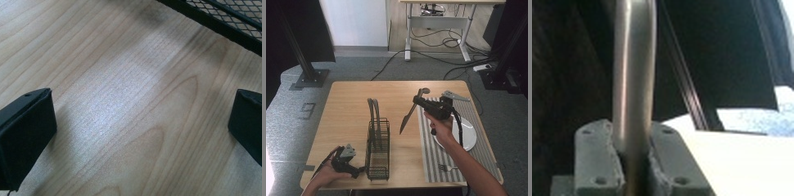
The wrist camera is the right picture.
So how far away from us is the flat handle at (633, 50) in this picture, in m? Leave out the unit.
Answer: 0.085
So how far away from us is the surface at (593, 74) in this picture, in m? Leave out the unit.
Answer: 1.499
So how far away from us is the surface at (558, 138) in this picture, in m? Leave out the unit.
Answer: 1.392
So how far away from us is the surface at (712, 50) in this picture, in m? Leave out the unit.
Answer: 1.564
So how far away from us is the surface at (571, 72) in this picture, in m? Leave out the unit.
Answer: 1.424
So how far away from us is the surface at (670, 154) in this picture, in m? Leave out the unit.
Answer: 0.090
